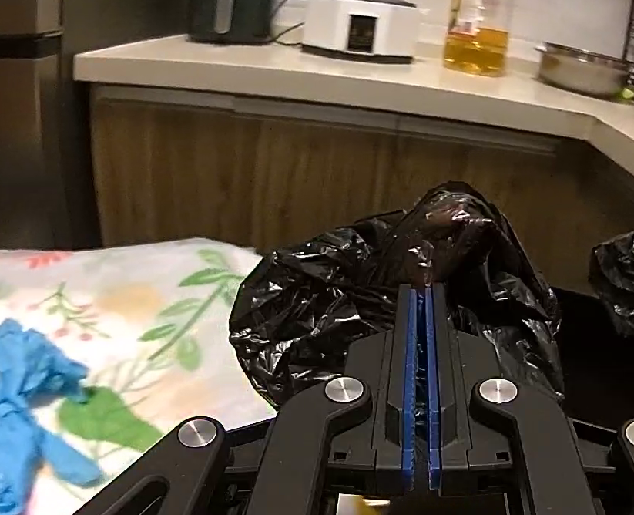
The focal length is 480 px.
Point (531,37) appears at a camera distance of 111.3 centimeters.
Going straight from point (441,256) to point (545,137) covers 73.7 centimeters.
Point (288,341) and point (70,276) are 41.9 centimeters apart.
The photo places point (288,341) at a depth of 13.3 centimeters.
In this photo, of point (545,137) and point (614,306), the one closer to the camera is point (614,306).
